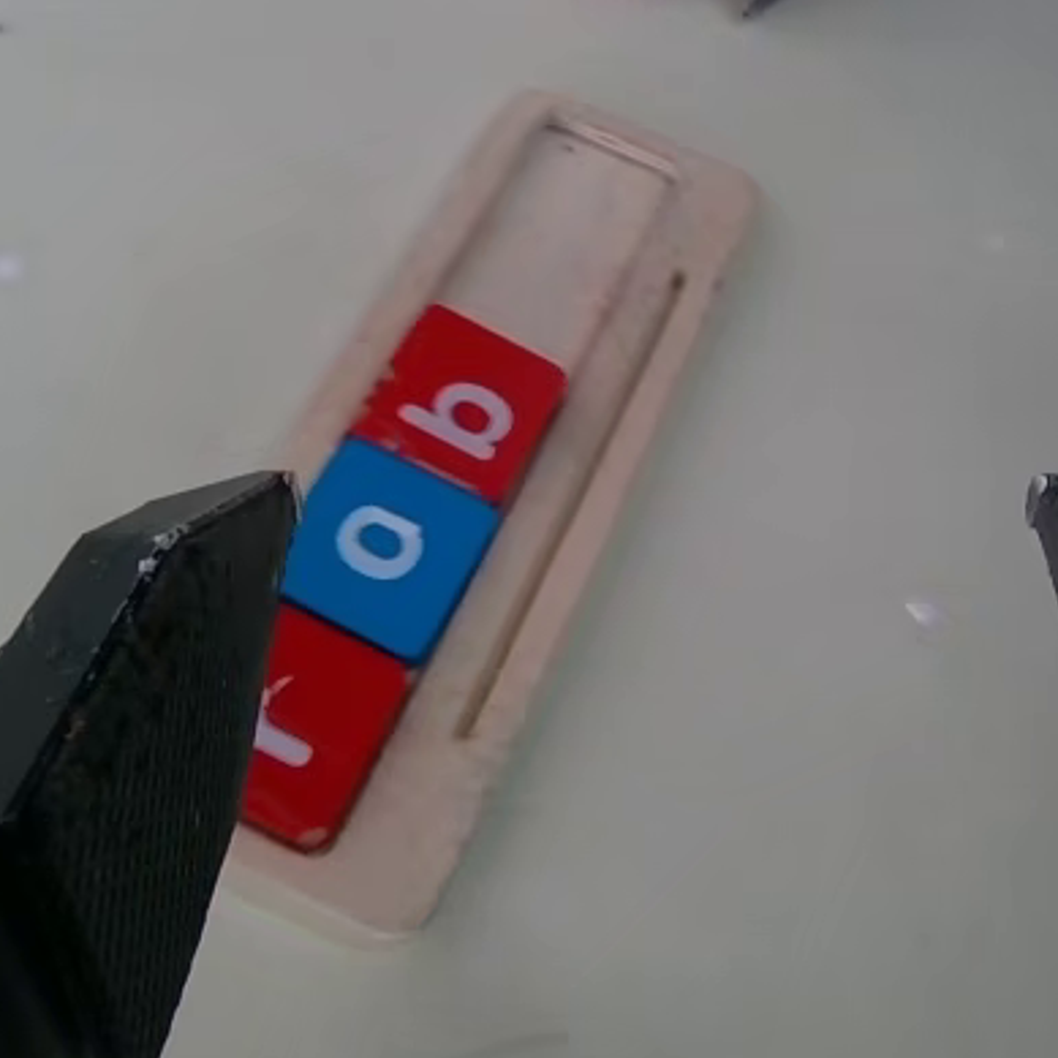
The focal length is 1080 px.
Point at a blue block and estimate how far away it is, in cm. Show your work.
Location: (390, 539)
Endpoints: (342, 629), (423, 468)
Apparent span = sqrt((423 - 342)**2 + (629 - 468)**2) = 180 px
True span ~ 3.1 cm
Depth = focal length * true span / apparent span = 1080 * 3.1 / 180 = 18.6 cm
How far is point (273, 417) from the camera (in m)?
0.192
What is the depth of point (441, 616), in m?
0.177
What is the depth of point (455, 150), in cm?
22.5
